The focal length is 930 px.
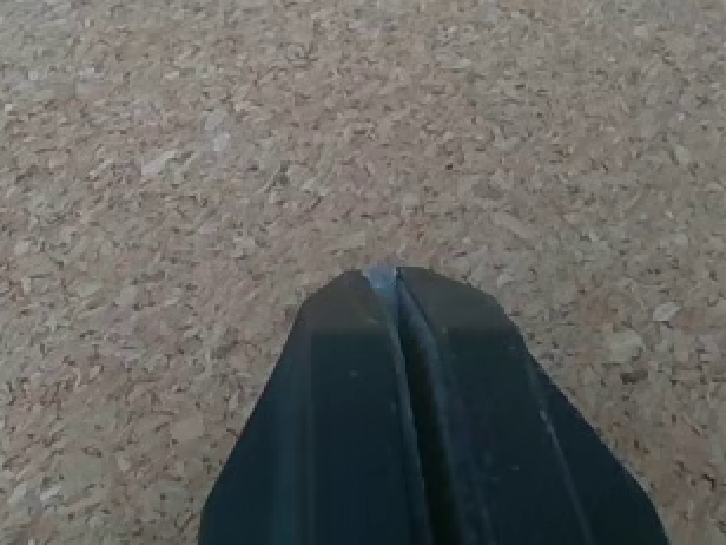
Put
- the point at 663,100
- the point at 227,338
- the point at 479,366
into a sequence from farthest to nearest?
1. the point at 663,100
2. the point at 227,338
3. the point at 479,366

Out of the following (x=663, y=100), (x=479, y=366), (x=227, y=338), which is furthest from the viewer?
(x=663, y=100)

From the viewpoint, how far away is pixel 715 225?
11.4cm

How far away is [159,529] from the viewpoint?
93 mm

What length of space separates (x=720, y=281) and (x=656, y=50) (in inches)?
1.55

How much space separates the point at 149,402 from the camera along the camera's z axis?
3.97 inches

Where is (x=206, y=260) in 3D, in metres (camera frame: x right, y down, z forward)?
(-0.019, -0.001, 0.111)

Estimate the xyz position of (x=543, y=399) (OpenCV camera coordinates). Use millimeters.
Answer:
(15, 11, 80)

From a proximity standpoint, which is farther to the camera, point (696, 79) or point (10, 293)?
point (696, 79)

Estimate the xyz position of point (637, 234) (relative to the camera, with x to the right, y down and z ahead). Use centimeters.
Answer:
(3.3, -0.5, 11.3)

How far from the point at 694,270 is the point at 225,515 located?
6.5 centimetres

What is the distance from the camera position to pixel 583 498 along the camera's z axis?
0.232ft

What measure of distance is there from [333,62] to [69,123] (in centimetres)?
3.8

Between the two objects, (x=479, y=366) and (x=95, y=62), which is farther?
(x=95, y=62)

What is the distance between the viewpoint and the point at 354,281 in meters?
0.101

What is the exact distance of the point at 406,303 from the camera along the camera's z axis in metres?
0.094

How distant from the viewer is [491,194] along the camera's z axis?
4.61 inches

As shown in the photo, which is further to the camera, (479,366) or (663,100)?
(663,100)

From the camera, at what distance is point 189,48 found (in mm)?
133

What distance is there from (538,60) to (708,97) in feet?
0.076

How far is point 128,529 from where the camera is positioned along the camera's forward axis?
93 millimetres

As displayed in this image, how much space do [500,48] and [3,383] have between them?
80 millimetres

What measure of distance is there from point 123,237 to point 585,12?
75 millimetres
